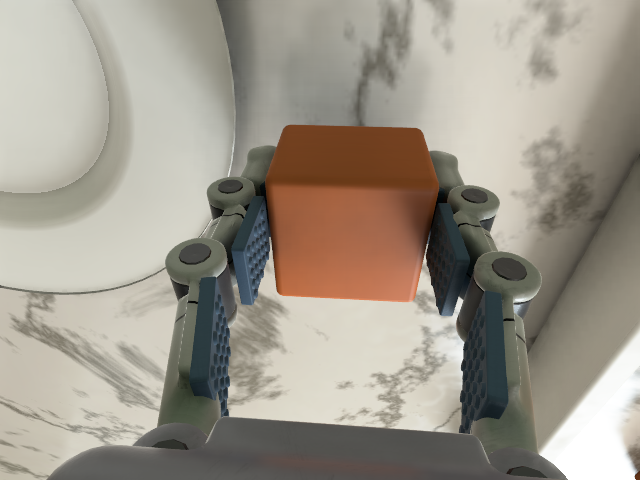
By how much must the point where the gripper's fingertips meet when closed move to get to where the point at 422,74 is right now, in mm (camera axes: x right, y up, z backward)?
(33, 55, -25)

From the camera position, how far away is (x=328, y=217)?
0.384 feet

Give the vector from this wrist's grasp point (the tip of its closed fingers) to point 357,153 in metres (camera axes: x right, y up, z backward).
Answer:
(0.001, 0.012, 0.018)

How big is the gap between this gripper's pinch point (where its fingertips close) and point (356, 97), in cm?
5.9

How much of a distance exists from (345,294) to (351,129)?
0.188ft

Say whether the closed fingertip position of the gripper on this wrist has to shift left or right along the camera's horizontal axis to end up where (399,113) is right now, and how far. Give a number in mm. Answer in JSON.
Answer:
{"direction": "right", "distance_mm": 25}

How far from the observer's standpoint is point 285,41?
160mm

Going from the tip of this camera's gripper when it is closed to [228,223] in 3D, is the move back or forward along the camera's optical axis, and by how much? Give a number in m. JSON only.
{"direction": "back", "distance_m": 0.029}

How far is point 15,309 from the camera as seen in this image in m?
0.29

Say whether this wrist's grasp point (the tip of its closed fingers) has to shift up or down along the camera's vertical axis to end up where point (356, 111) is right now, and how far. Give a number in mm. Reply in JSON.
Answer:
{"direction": "up", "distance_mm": 43}

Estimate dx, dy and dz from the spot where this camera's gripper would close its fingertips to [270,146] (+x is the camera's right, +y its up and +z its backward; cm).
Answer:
(-2.9, 2.0, -0.5)

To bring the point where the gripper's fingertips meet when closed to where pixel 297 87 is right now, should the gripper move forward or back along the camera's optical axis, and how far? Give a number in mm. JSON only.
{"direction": "forward", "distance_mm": 32}

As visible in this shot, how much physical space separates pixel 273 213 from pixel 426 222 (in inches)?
1.79

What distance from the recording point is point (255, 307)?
266 mm

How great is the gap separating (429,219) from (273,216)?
46 mm

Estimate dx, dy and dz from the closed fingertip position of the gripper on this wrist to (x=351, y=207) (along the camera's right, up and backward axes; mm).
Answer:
(-1, -5, 25)

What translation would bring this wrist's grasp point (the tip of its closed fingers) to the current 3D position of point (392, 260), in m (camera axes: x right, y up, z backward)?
(0.013, -0.021, 0.013)

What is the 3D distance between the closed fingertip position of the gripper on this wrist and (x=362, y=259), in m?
0.03

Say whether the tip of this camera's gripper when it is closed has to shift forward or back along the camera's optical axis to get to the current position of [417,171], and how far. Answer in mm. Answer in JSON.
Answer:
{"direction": "back", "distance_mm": 26}

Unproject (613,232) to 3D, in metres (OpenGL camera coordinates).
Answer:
(0.143, 0.004, -0.191)
